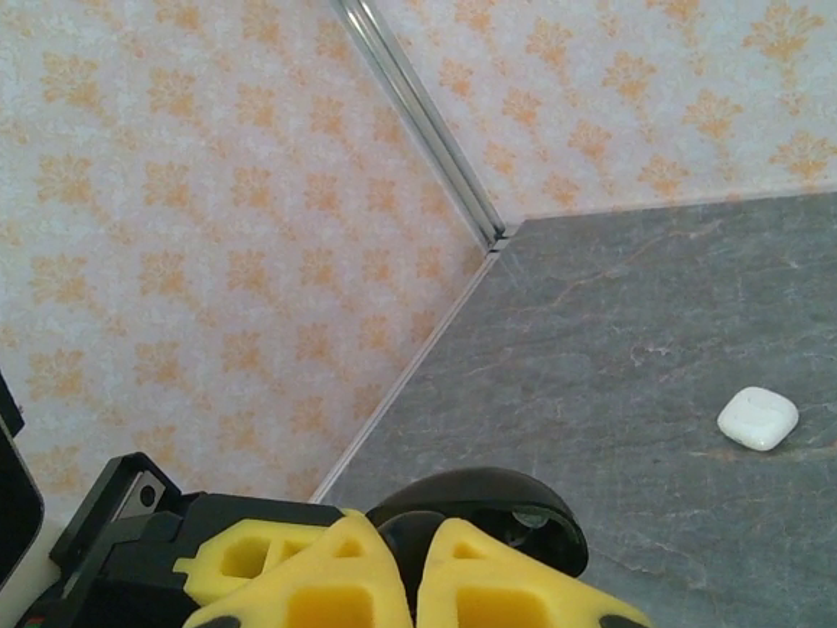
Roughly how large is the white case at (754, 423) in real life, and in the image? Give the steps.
Real size ≈ 4.5 cm
Endpoints: (742, 443), (775, 393)
Size in the image = √((775 - 742)² + (443 - 393)²) = 60 px
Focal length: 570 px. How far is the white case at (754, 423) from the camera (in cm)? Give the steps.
Depth = focal length × real size / size in the image = 570 × 4.5 / 60 = 42.8 cm
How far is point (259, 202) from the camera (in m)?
0.661
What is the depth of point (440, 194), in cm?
84.1
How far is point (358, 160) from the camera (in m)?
0.744
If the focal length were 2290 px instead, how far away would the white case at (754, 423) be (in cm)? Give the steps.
Depth = focal length × real size / size in the image = 2290 × 4.5 / 60 = 171.8 cm
